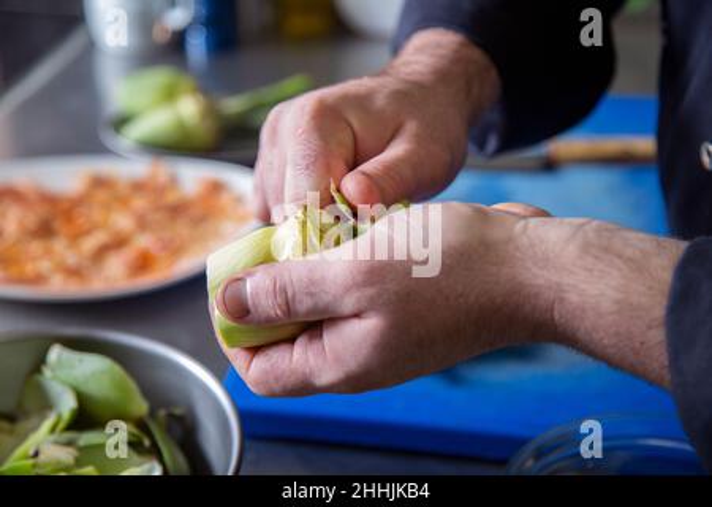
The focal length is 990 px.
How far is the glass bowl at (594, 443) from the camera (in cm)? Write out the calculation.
Edges: (508, 463), (702, 465)
True size ≈ 16.2 cm
Size in the image = √((702 − 508)² + (465 − 463)²) = 194 px
Depth = focal length × true size ÷ size in the image = 990 × 16.2 ÷ 194 = 82.7 cm
